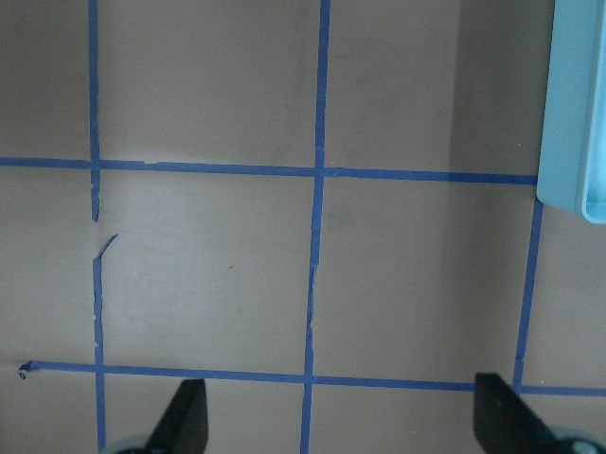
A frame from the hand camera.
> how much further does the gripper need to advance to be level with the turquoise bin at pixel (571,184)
The remaining forward travel before the fingers are even with the turquoise bin is 24.4 cm.
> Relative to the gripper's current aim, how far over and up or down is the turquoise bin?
The in-plane displacement between the gripper axis and the turquoise bin amounts to 22.9 cm right and 7.4 cm up.
